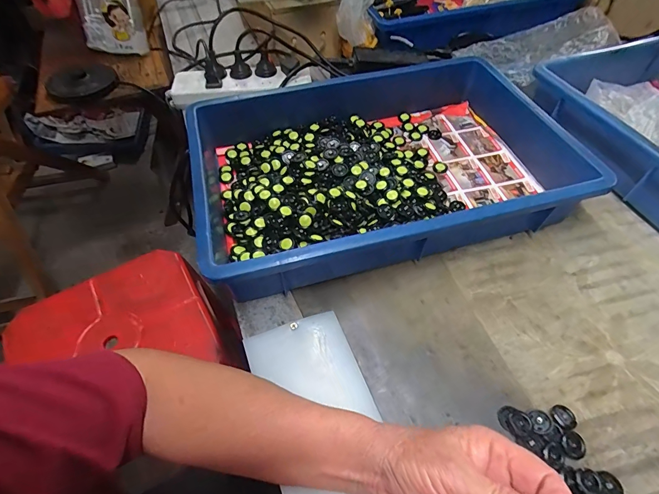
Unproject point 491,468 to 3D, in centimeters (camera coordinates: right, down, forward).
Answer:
(9.6, 13.1, 21.2)

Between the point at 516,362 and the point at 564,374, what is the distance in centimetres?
4.2

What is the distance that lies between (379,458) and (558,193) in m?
0.30

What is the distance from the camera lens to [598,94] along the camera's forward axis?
0.49 metres

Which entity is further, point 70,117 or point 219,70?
point 70,117

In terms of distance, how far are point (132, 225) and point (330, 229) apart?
1078 mm

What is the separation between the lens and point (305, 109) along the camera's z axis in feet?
1.66

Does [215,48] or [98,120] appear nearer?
[215,48]

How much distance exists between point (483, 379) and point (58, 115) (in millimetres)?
1617

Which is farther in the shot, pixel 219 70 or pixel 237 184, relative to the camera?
pixel 219 70

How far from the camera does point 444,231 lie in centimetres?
35.0

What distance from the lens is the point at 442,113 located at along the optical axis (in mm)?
553

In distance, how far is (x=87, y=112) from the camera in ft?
4.57

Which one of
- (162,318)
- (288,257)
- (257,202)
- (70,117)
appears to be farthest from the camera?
(70,117)

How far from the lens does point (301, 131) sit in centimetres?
50.4

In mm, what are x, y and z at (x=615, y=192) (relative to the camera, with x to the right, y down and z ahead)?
(348, -67, 438)

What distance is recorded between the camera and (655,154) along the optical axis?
39.1cm

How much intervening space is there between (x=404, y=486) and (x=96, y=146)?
5.141ft

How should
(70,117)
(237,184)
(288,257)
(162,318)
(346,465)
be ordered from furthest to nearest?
(70,117), (162,318), (237,184), (288,257), (346,465)

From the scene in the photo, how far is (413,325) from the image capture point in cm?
36.2

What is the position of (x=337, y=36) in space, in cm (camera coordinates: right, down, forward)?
(1.3, -37.1, 63.3)

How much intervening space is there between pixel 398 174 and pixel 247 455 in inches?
13.47

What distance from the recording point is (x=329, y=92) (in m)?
0.49
